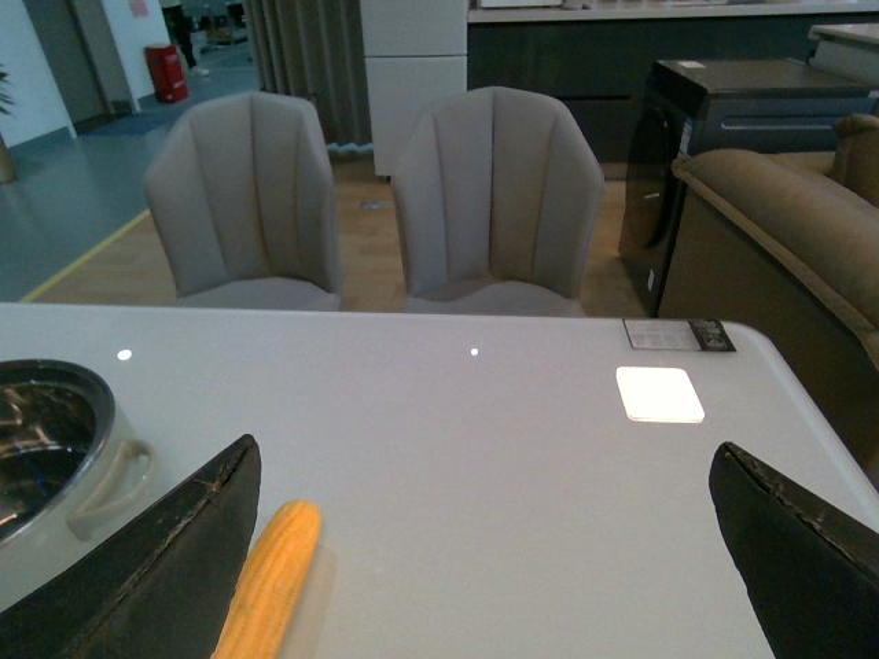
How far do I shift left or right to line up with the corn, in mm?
With respect to the gripper tips, the lateral displacement of the corn is 130 mm to the left.
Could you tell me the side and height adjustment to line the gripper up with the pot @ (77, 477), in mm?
Aligning the claw with the pot @ (77, 477) in the tool frame takes 254 mm to the left and 197 mm down.
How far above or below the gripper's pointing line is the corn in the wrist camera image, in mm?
Looking through the wrist camera, the vertical separation between the gripper's forward line and the corn is 281 mm down.
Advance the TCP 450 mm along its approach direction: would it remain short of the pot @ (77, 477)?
No
